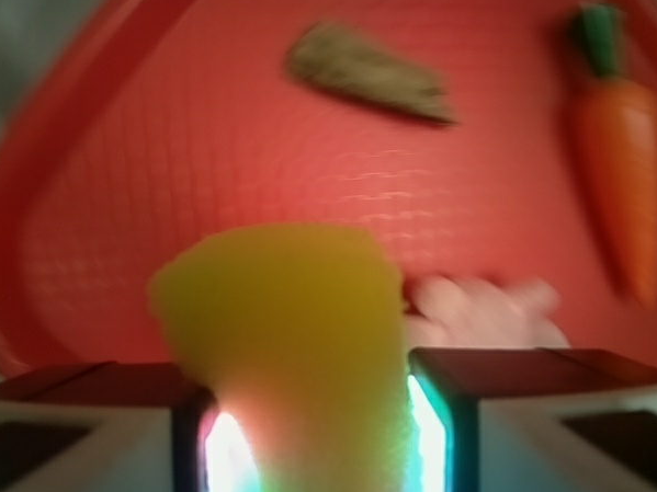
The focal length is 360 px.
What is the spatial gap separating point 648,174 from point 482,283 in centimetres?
8.1

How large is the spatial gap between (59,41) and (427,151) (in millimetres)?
156

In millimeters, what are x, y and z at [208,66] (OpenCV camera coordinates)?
(-46, -70, 137)

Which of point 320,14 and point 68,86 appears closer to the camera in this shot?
point 68,86

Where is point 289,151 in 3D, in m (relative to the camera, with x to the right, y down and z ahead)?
(-0.016, -0.037, 0.144)

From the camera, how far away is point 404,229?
5.97 inches

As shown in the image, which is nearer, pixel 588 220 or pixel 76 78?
pixel 76 78

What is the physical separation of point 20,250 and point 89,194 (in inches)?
1.48

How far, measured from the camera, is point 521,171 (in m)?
0.15

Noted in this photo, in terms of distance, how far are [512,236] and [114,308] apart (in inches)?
6.74

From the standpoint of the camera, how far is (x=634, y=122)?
5.21 inches

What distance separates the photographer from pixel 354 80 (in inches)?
5.15

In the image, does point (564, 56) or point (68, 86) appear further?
point (564, 56)

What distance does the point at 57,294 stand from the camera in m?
0.14

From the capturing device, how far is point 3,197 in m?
0.12

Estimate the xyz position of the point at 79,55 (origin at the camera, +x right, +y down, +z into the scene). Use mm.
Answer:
(-87, -67, 116)

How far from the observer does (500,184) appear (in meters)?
0.15

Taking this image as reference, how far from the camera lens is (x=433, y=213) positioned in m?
0.15

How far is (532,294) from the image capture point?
133 mm

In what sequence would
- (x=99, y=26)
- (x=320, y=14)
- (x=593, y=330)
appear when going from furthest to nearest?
(x=593, y=330), (x=320, y=14), (x=99, y=26)

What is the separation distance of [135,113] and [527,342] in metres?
0.17

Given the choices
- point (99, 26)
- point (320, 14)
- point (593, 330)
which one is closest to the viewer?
point (99, 26)

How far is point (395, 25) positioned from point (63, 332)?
18.6 cm
